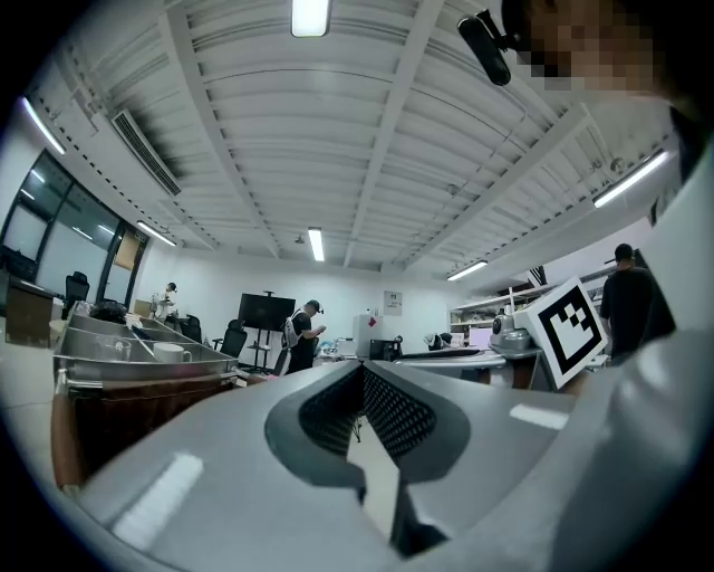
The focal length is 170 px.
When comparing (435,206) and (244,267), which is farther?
(244,267)

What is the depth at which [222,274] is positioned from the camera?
128.12 inches

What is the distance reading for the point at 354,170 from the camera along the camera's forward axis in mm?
1925

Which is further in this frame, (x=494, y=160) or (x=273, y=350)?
(x=273, y=350)

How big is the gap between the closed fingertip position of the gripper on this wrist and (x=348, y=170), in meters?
2.22

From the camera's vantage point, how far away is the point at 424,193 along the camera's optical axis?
2.22 meters

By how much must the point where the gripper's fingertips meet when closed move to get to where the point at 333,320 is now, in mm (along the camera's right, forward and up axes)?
(-657, 3436, -1077)

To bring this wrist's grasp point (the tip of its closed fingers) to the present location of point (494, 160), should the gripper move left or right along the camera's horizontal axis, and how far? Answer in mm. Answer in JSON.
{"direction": "right", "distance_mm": 1683}

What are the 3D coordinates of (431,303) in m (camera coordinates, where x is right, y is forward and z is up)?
(1.707, 3.973, -0.874)

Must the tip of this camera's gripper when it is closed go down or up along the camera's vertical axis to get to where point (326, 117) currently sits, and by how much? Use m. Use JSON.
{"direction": "up", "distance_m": 1.549}

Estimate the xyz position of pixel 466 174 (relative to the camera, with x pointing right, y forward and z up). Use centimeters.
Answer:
(138.7, 186.6, 124.4)

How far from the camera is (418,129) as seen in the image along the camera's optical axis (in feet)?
4.64

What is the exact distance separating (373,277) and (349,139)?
301.0 cm

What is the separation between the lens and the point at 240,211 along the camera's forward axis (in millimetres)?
2404

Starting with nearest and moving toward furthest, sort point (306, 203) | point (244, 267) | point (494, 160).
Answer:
point (494, 160)
point (306, 203)
point (244, 267)

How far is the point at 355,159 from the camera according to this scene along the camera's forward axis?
5.841ft

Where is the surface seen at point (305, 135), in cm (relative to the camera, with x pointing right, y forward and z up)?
(-61.8, 147.8, 142.0)

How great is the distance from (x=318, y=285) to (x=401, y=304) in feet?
6.48

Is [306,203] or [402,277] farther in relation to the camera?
[402,277]

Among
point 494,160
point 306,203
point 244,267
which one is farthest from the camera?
point 244,267

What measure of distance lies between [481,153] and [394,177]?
1154 millimetres

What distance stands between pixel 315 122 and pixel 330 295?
318.1 cm

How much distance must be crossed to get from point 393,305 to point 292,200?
9.785 feet

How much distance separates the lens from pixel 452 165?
1781mm

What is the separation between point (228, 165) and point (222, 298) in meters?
2.86

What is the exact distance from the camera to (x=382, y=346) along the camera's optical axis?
269.8 centimetres

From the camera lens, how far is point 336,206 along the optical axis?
247.2 cm
